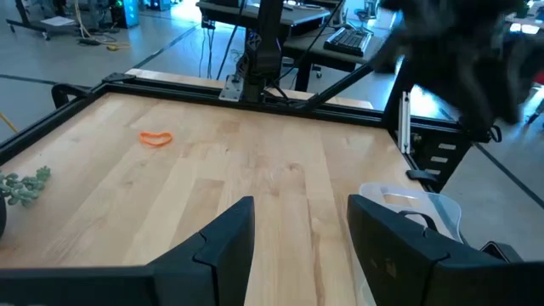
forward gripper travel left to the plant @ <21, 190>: 217 mm.
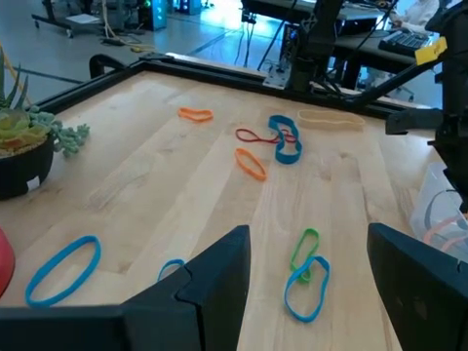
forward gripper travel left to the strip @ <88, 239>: 159 mm.
